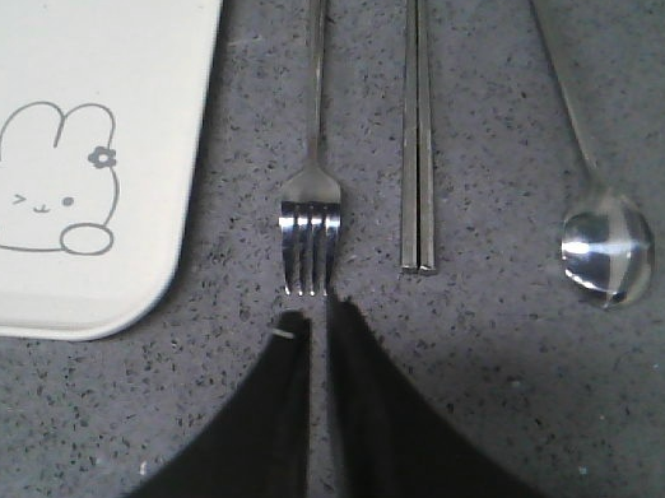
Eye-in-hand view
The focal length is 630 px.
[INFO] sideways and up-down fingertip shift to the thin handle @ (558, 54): 11.3 centimeters right, 2.4 centimeters up
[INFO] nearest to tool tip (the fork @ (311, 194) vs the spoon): The fork
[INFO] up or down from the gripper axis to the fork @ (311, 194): Down
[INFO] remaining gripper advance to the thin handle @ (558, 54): 20.4 centimeters
